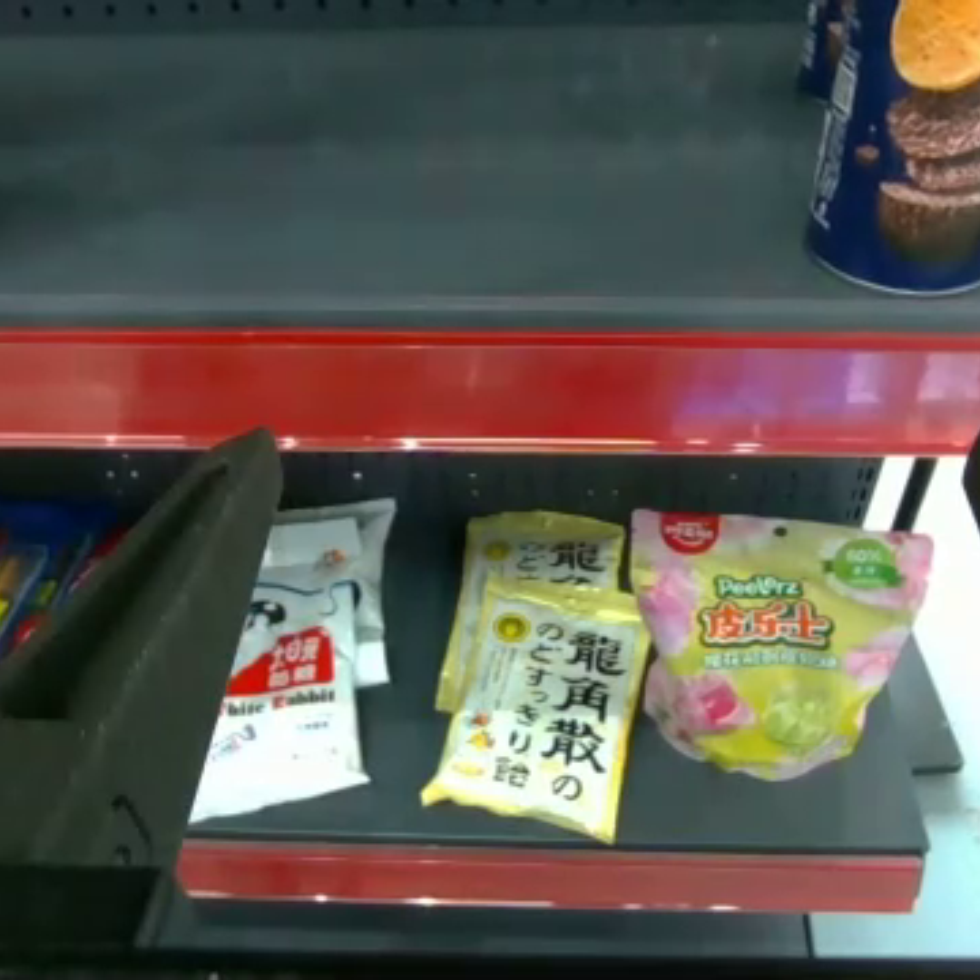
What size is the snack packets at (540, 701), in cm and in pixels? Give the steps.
Physical size ~ 18.1 cm
Endpoints: (517, 814), (565, 588)
Apparent size = sqrt((565 - 517)**2 + (814 - 588)**2) = 231 px
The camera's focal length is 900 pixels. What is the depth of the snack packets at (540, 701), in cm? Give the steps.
Depth = focal length * physical size / apparent size = 900 * 18.1 / 231 = 70.5 cm
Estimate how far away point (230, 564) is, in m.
0.107
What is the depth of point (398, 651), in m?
0.725
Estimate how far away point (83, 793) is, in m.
0.072
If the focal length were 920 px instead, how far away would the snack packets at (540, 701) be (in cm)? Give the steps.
Depth = focal length * physical size / apparent size = 920 * 18.1 / 231 = 72.1 cm
